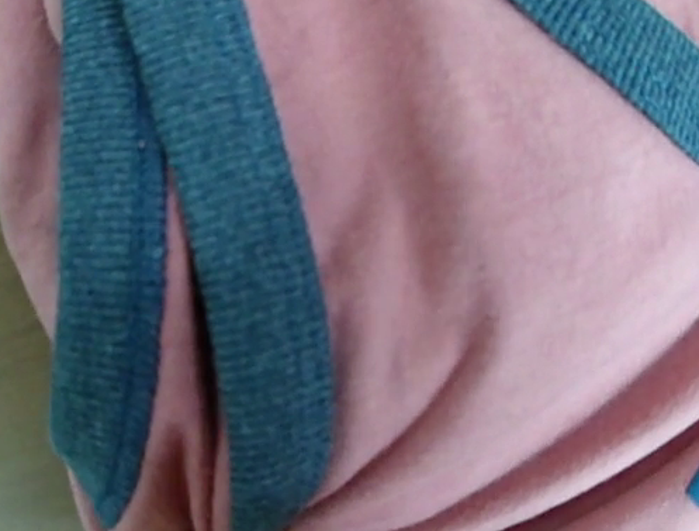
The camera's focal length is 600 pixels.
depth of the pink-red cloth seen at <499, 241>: 8.6 centimetres
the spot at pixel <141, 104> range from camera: 7.2 centimetres
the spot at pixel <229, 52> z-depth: 7.3 centimetres
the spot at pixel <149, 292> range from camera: 7.4 centimetres
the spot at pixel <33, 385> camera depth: 9.2 centimetres
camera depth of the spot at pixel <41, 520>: 9.5 centimetres
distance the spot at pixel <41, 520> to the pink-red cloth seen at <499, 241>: 9.6 centimetres
